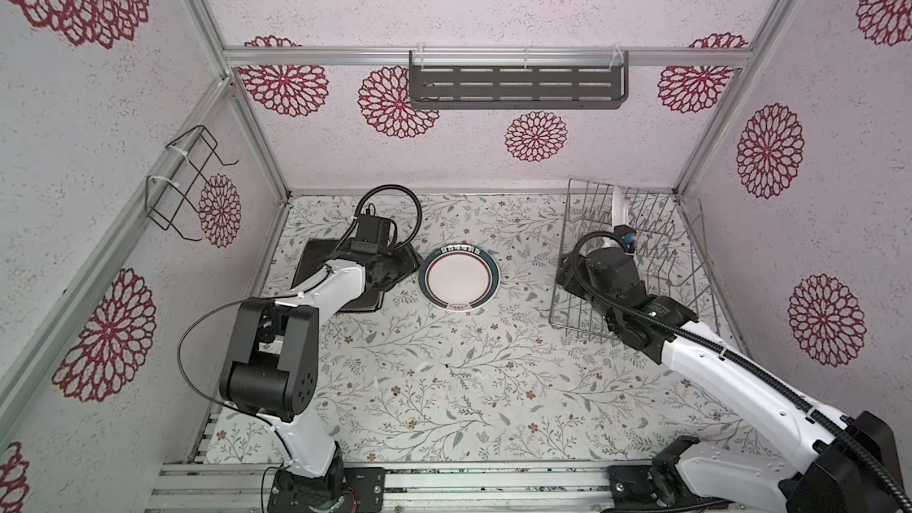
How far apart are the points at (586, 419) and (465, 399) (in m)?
0.244
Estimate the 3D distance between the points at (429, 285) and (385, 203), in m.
0.320
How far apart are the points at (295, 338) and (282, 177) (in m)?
0.817
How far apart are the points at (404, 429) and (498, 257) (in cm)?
46.8
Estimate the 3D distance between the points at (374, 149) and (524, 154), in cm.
41.8
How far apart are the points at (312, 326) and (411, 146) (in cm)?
74.9
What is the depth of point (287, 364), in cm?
48.2
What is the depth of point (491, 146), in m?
1.171
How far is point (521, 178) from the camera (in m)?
1.259
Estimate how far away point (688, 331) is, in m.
0.535
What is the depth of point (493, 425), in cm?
83.5
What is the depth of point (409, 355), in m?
0.926
